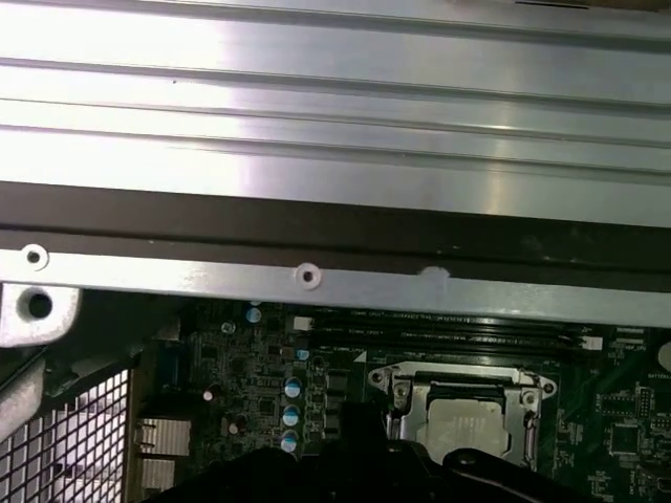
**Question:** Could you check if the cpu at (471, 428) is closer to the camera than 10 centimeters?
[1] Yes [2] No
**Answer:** [2]

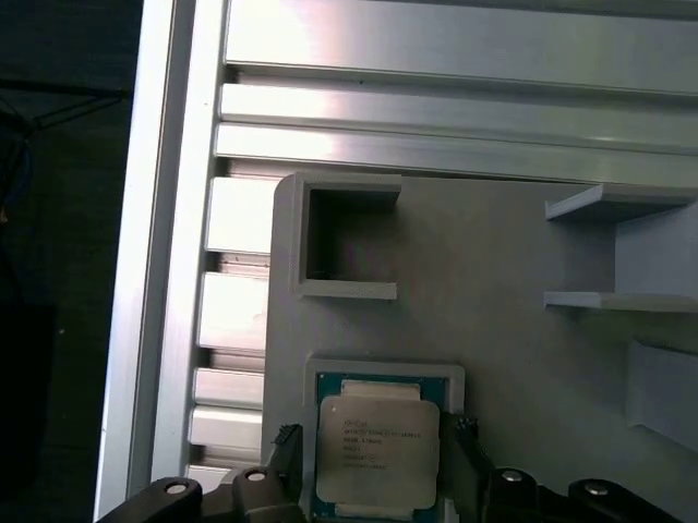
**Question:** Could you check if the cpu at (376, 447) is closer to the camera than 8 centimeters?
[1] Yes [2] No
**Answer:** [2]

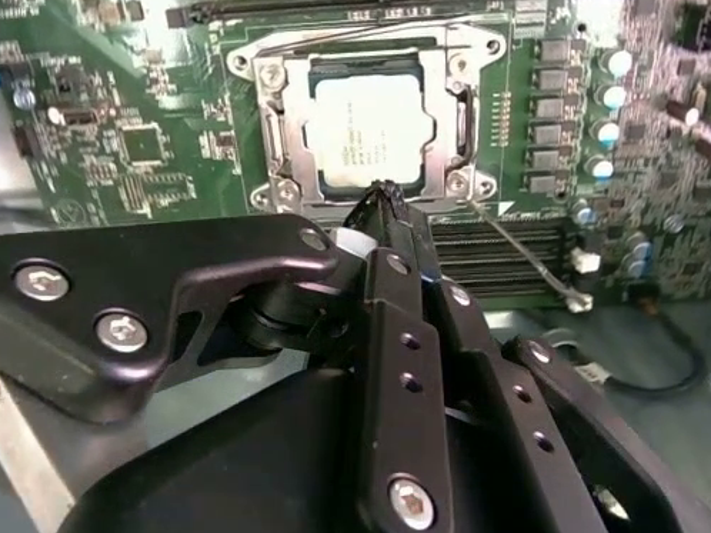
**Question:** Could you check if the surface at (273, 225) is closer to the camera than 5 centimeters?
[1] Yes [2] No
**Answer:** [2]

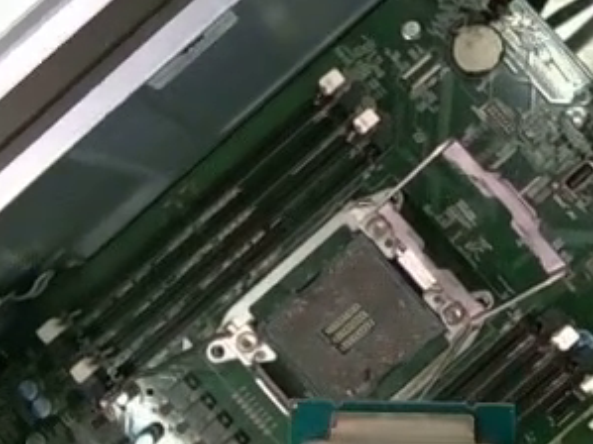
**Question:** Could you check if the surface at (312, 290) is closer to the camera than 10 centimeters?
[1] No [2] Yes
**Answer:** [1]

